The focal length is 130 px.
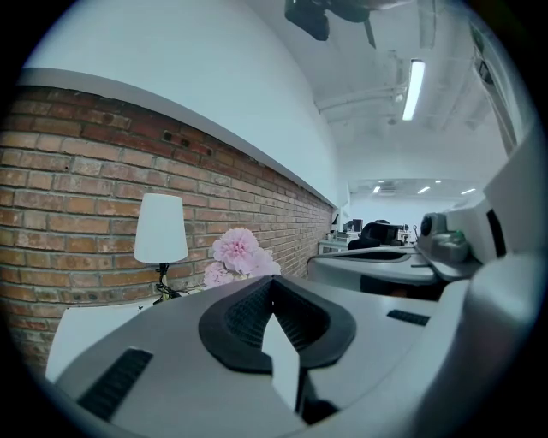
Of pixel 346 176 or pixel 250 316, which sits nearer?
pixel 250 316

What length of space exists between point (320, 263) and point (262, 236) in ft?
2.502

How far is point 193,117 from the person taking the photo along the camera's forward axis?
0.346 m

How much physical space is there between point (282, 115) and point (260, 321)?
1.027m

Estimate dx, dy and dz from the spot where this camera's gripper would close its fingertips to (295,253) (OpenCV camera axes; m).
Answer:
(0.232, 0.329, 1.174)

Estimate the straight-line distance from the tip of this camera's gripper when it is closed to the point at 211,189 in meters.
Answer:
0.544

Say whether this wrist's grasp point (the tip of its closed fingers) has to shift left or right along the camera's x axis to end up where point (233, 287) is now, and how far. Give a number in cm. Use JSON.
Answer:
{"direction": "left", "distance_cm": 3.7}

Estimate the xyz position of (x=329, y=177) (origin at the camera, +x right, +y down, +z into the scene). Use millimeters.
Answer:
(902, -621, 1908)

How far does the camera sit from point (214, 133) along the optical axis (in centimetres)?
45.9

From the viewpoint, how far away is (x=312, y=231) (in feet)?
5.548

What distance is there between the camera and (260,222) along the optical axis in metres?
0.829

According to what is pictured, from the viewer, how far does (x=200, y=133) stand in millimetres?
468

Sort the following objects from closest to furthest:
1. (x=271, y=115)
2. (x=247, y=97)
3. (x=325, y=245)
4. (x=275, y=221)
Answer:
(x=247, y=97)
(x=271, y=115)
(x=275, y=221)
(x=325, y=245)

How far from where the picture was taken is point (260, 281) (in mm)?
98

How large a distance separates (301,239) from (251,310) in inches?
54.33

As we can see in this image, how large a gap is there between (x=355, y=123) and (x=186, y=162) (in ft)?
10.771

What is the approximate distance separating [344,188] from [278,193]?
8.420 feet

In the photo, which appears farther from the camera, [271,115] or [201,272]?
[271,115]

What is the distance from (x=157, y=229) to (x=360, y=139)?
12.848ft

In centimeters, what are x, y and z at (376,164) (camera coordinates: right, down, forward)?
(246.2, -123.3, 245.6)

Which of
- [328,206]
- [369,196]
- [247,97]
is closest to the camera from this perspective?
[247,97]

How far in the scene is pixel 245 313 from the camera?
7.1 cm

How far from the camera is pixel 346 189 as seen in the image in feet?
9.367

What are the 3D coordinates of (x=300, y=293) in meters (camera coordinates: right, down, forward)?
(0.018, 0.051, 0.077)

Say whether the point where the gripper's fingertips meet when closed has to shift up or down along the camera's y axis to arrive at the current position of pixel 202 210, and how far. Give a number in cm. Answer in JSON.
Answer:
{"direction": "up", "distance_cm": 8.1}

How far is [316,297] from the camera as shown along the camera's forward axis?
7.2 cm
